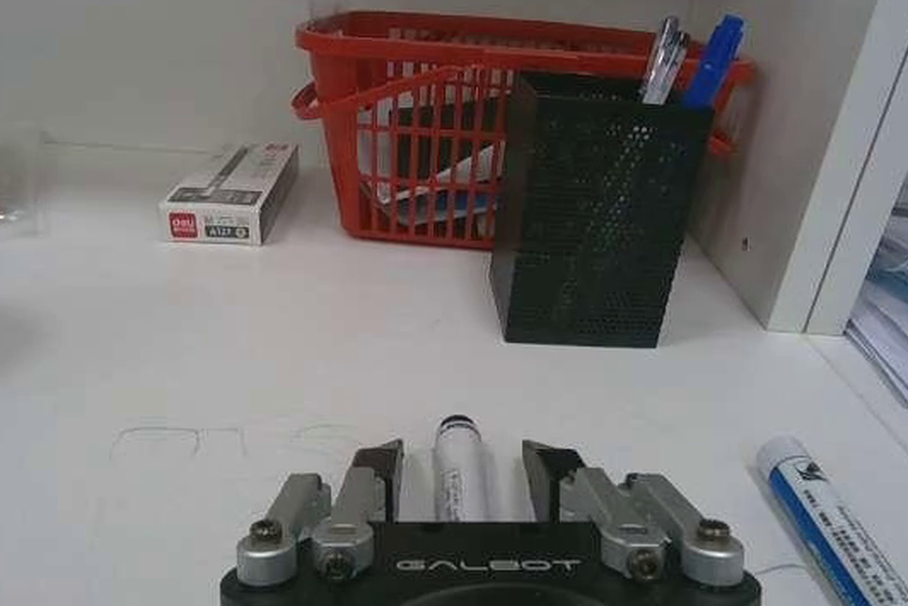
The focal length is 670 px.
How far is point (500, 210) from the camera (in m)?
0.333
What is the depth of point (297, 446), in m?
0.236
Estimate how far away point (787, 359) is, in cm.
30.8
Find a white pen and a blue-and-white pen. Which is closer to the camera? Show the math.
White pen: at (458, 446), depth ≈ 21.8 cm
Blue-and-white pen: at (859, 581), depth ≈ 18.0 cm
Compare the depths: 18.0 < 21.8
Closer to the camera: blue-and-white pen
